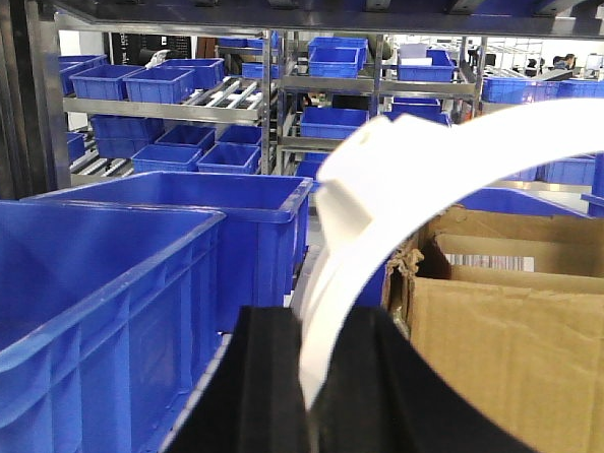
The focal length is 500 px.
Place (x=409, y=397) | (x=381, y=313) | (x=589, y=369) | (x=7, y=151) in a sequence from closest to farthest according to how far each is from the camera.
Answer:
1. (x=409, y=397)
2. (x=381, y=313)
3. (x=589, y=369)
4. (x=7, y=151)

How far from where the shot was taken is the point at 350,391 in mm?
89

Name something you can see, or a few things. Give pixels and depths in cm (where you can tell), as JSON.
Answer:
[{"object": "large blue bin", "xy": [88, 285]}, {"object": "white curved PVC pipe", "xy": [393, 174], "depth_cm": 9.1}, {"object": "open cardboard box", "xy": [515, 346], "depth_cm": 31.2}]

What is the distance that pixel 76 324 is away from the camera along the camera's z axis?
0.288 metres

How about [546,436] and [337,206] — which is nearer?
[337,206]

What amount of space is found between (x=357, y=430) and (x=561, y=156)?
5.8cm

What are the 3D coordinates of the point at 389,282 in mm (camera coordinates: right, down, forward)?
(60, 38, 340)

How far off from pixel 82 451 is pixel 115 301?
91 millimetres

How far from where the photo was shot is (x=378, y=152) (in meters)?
0.096

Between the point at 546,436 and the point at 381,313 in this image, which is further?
the point at 546,436

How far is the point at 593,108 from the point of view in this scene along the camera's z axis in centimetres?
8.8

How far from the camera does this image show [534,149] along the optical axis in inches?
3.42

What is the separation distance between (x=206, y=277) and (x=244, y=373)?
0.492 m

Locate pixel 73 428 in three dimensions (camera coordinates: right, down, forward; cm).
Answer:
(-13.3, 11.7, 30.0)

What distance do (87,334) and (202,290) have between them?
0.255m

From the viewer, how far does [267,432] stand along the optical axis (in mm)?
76

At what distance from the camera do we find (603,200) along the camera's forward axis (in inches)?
34.85

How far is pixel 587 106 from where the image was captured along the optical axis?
0.290 feet
